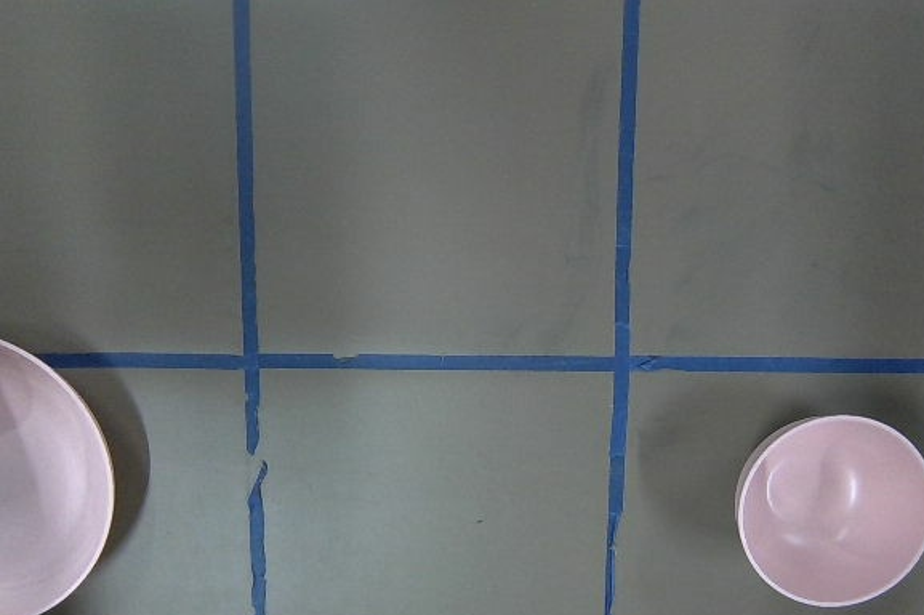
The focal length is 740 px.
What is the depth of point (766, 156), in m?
0.474
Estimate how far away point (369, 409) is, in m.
0.494
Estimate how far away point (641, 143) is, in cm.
47.2
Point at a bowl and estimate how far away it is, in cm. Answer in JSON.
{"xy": [835, 490], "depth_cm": 50.1}
